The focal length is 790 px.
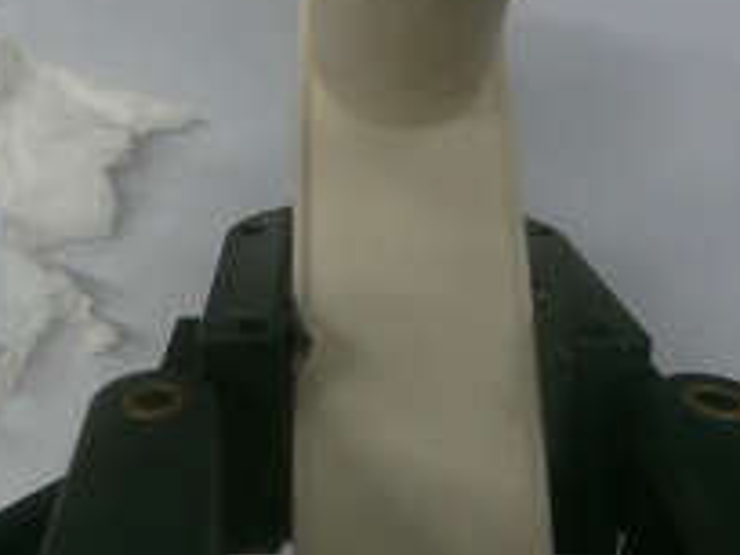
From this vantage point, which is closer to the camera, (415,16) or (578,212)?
(415,16)

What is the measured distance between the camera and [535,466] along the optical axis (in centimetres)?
8.2

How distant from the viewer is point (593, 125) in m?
0.220

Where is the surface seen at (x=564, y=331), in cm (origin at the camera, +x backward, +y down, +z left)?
(-8.1, 0.5, -1.9)

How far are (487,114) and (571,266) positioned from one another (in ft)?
0.069

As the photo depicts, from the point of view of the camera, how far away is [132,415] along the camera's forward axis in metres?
0.070

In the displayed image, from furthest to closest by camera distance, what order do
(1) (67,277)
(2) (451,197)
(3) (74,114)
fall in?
(3) (74,114) → (1) (67,277) → (2) (451,197)

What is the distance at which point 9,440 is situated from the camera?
0.183 m

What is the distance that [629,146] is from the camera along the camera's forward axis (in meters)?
0.217

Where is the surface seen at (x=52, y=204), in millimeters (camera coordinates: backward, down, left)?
(-208, -20, 86)

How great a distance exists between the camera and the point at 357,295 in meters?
0.088

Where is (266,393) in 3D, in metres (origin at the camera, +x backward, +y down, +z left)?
(-0.079, 0.012, 0.010)

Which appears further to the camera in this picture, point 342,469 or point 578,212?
point 578,212

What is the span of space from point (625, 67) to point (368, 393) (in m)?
0.177

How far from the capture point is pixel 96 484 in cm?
6.1

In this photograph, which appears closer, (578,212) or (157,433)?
(157,433)

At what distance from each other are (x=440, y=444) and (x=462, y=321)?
0.014 m

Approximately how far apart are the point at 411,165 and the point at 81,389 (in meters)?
0.127

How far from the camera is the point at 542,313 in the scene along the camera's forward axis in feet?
0.287

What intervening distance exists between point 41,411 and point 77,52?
0.111m

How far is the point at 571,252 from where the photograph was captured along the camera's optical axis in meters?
0.098

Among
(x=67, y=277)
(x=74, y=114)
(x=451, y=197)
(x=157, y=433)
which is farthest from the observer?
(x=74, y=114)

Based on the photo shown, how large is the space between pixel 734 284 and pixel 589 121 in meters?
0.057
